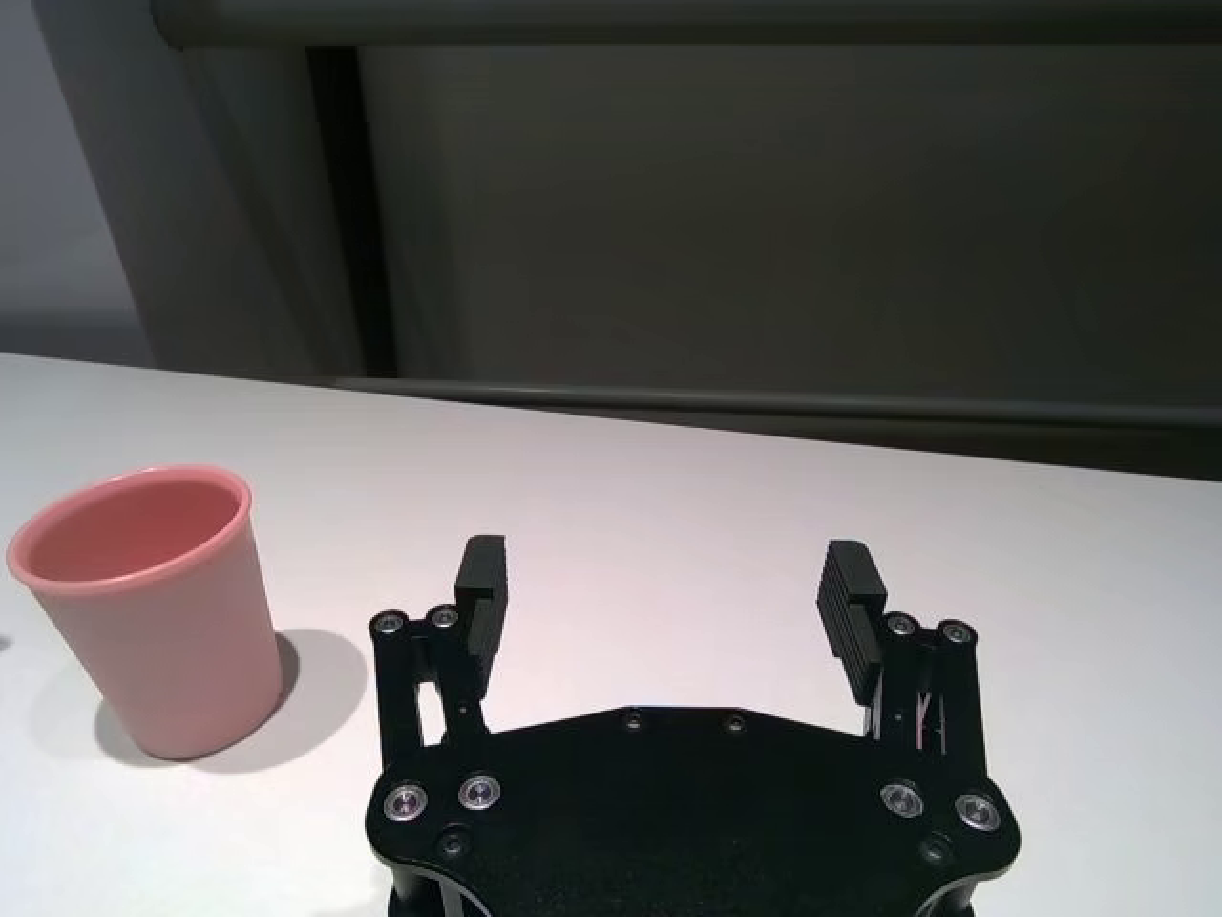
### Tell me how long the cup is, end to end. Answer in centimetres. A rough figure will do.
Approx. 10 cm

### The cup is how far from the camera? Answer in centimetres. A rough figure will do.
Approx. 26 cm

